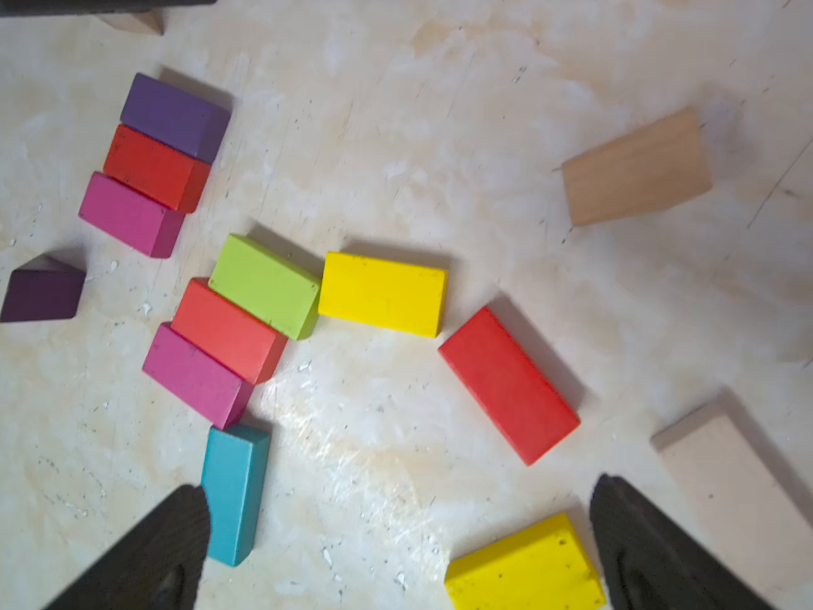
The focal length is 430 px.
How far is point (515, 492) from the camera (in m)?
0.199
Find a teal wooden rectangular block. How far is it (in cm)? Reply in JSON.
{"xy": [234, 492], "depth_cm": 22.0}
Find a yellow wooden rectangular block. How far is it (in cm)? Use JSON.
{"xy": [526, 580], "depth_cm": 18.2}
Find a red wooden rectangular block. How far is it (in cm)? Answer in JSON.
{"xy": [510, 387], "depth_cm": 18.8}
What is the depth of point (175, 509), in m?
0.085
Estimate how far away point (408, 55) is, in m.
0.224
